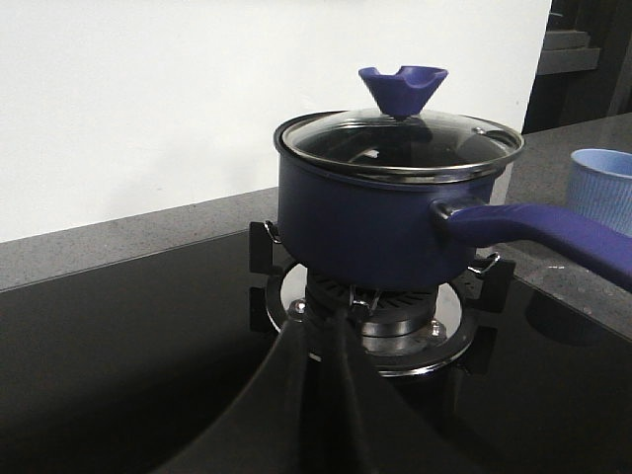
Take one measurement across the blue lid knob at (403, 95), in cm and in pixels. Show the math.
Actual size ≈ 3.3 cm
Endpoints: (402, 65), (405, 117)
Size in the image = √((405 - 402)² + (117 - 65)²) = 52 px
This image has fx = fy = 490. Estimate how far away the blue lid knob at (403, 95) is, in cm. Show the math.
Depth = focal length × actual size / size in the image = 490 × 3.3 / 52 = 31.1 cm
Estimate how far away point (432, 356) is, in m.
0.351
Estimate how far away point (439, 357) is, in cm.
35.0
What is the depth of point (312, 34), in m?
0.572
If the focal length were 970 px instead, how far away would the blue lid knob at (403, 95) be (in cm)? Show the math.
Depth = focal length × actual size / size in the image = 970 × 3.3 / 52 = 61.6 cm
